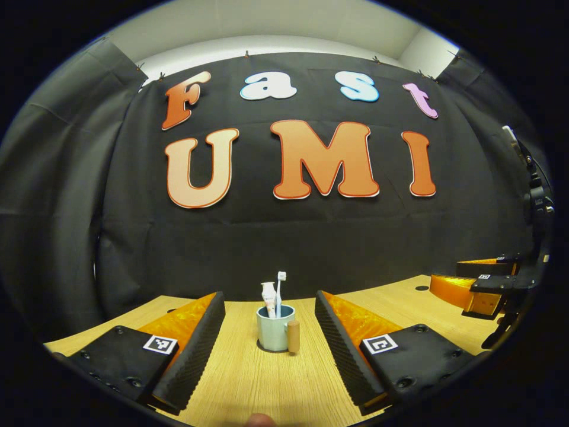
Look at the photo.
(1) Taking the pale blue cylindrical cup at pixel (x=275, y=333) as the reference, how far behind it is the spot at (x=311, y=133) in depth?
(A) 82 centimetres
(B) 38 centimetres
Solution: B
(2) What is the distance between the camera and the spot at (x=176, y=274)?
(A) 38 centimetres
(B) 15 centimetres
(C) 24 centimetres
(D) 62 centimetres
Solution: D
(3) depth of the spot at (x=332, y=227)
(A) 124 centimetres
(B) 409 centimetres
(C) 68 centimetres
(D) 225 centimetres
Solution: C
